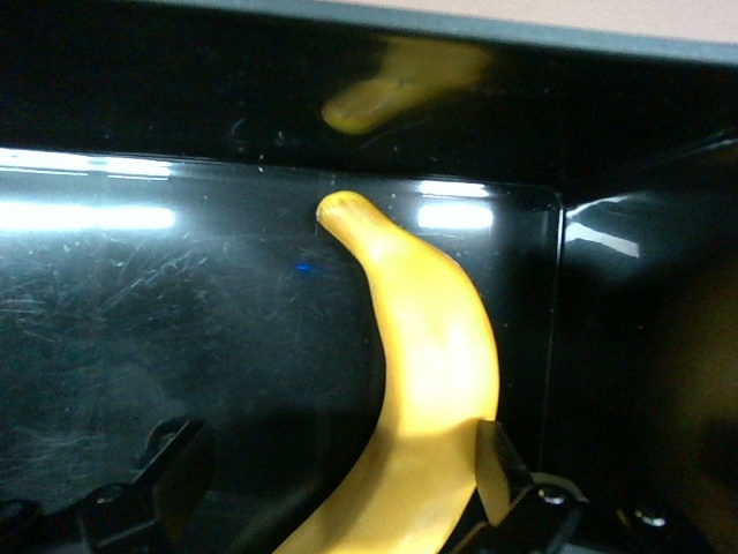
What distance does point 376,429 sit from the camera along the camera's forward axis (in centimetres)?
16.3

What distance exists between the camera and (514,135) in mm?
125

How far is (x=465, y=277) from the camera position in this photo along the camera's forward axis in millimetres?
159

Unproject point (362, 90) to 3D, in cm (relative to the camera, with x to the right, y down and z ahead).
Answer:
(-0.2, -4.2, 9.9)

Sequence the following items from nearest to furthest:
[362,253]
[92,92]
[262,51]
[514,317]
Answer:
[262,51] < [92,92] < [362,253] < [514,317]

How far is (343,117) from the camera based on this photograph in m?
0.117

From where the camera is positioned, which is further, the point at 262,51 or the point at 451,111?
the point at 451,111

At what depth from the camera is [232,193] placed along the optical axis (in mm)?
166

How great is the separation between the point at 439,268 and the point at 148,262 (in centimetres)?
10.7

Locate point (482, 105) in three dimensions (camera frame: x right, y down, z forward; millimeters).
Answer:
(26, -41, 104)

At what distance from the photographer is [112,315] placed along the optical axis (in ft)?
0.541

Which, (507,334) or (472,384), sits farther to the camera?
(507,334)

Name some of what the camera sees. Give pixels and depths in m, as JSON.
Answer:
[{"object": "banana", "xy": [422, 441], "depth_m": 0.149}, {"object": "box", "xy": [138, 300], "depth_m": 0.165}]

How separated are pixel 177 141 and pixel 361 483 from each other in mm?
132

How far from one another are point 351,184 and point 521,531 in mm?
125

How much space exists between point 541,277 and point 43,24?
0.170m

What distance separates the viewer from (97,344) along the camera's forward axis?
16.5cm

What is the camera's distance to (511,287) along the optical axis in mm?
181
